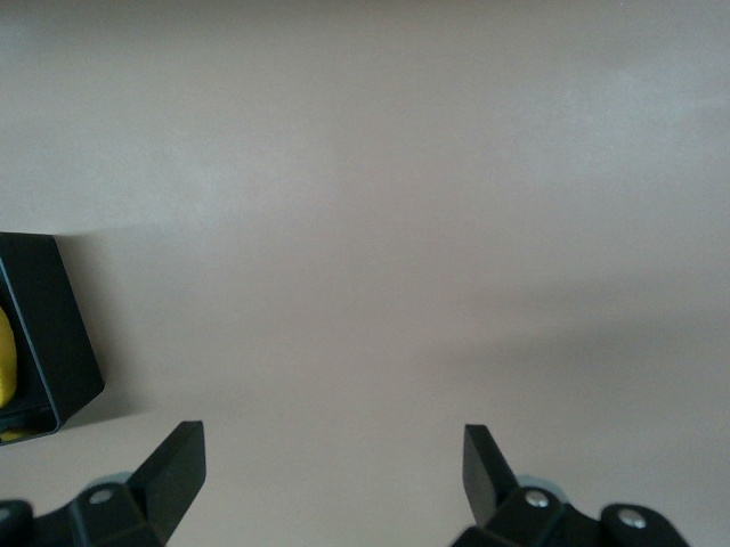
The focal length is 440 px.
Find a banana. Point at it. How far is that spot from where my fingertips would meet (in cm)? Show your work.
Where the fingertips would meet: at (338, 435), depth ≈ 16.4 cm
Banana: at (8, 356), depth ≈ 55.8 cm
Forward = object depth - fingertip depth = 55.8 - 16.4 = 39.4 cm
Right of the fingertips ≈ -44.8 cm
Down from the fingertips ≈ 4.4 cm
Distance = sqrt(forward^2 + right^2 + down^2) = sqrt(39.4^2 + (-44.8)^2 + 4.4^2) = 59.8 cm
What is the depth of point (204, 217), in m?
0.569
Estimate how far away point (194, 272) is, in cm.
57.8
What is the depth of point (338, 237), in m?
0.567
